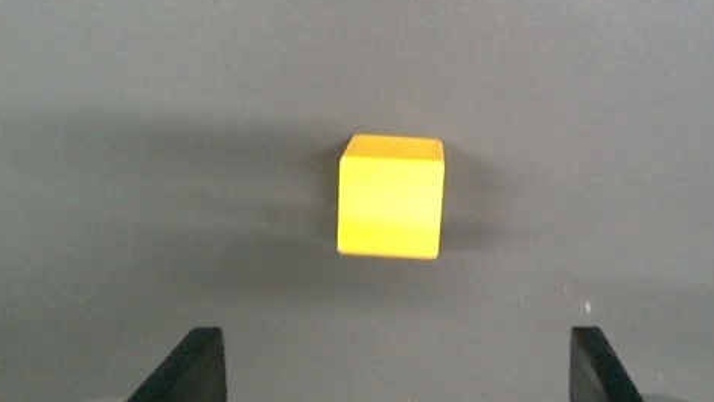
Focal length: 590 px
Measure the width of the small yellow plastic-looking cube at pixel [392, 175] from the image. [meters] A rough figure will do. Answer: 0.05 m
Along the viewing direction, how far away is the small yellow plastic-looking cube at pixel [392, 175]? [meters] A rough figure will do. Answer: Estimated at 0.28 m.
